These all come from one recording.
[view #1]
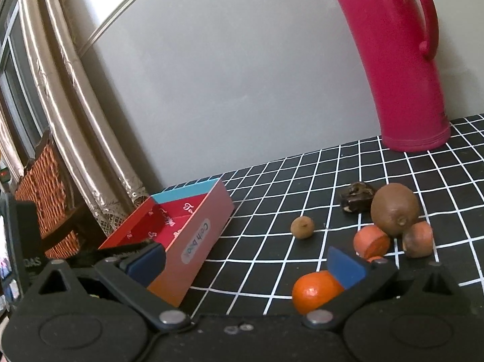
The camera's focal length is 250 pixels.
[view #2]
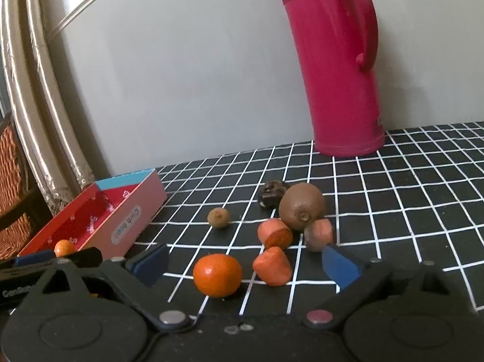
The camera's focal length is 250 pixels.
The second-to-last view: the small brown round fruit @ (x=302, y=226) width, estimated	0.028 m
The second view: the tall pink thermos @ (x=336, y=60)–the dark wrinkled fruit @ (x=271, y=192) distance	0.223 m
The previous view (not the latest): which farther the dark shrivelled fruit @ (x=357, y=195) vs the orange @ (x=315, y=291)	The dark shrivelled fruit
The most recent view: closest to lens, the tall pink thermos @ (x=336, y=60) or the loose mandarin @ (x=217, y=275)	The loose mandarin
